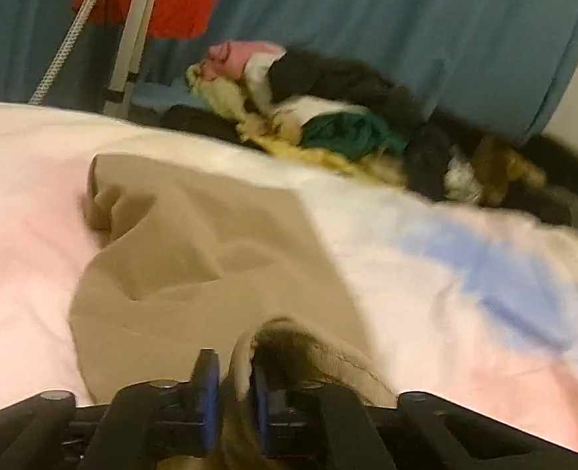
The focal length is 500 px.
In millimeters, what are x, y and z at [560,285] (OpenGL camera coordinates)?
(371, -68, -593)

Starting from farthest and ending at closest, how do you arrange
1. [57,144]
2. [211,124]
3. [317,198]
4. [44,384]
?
[211,124] → [317,198] → [57,144] → [44,384]

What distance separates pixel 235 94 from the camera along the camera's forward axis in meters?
1.136

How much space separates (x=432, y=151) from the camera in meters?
1.138

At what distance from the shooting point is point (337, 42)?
1.393m

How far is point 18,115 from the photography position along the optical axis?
0.420 metres

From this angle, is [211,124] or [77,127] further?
[211,124]

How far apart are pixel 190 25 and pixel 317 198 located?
2.194 ft

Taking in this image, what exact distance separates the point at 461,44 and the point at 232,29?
728 millimetres

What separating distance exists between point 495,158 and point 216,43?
90.3cm

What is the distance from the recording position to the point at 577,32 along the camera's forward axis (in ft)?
5.224

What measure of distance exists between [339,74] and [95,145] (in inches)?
29.43

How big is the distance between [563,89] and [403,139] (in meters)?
1.109

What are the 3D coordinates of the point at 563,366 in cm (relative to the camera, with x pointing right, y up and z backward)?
(29.9, -14.0, -45.7)

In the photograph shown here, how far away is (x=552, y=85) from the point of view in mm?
1699

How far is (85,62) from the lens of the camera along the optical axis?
1.150 m

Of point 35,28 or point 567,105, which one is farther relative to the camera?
point 567,105

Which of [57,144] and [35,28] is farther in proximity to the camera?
[35,28]

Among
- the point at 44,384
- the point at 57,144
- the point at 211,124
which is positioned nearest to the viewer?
the point at 44,384

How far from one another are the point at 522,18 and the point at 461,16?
0.314 meters

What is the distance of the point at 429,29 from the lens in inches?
55.04

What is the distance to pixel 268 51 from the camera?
1137mm

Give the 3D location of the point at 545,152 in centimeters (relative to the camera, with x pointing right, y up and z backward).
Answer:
(100.1, 31.3, -169.6)
